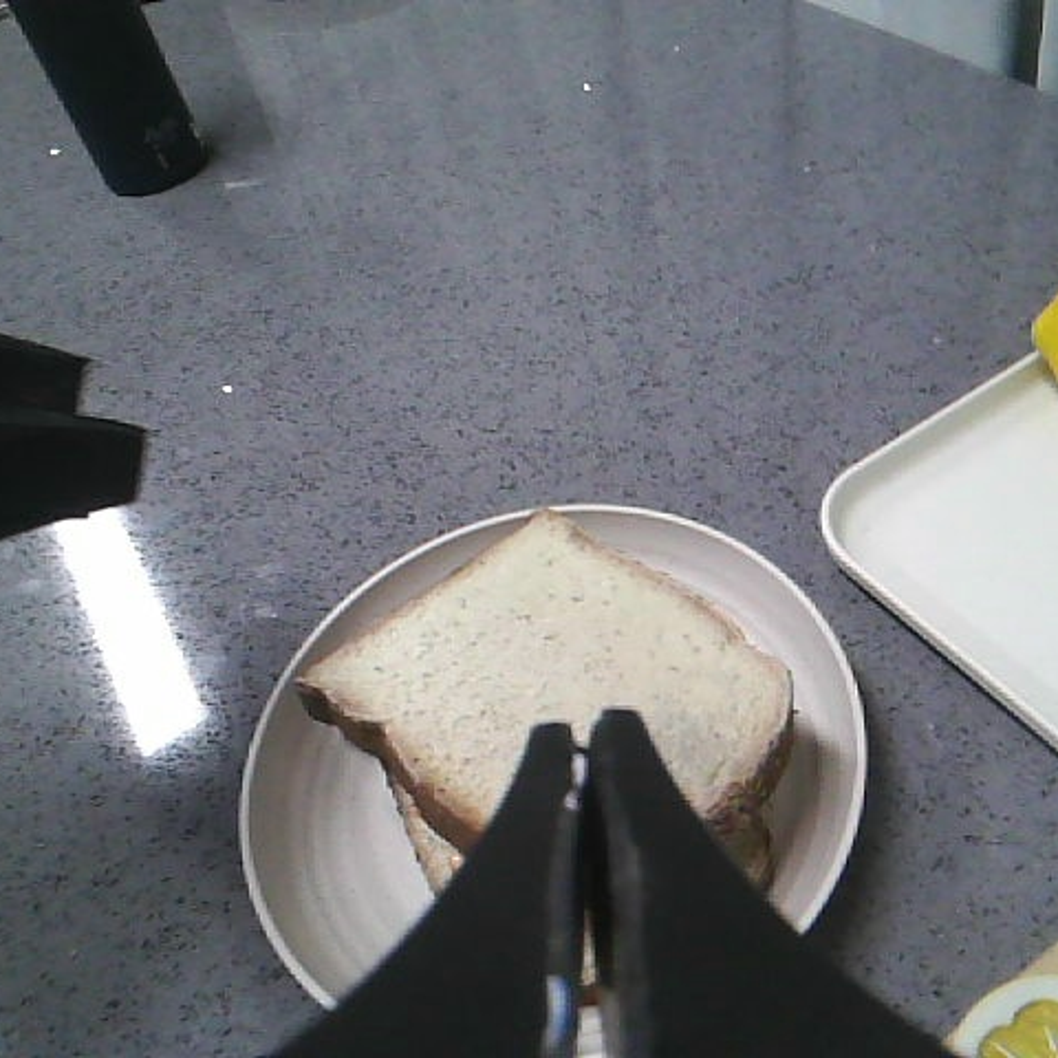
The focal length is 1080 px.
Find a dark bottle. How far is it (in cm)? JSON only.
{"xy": [95, 49], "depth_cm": 65.0}
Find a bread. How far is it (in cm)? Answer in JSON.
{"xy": [552, 627], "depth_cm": 34.6}
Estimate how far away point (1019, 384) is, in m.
0.444
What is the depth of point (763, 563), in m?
0.375
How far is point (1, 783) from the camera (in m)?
0.400
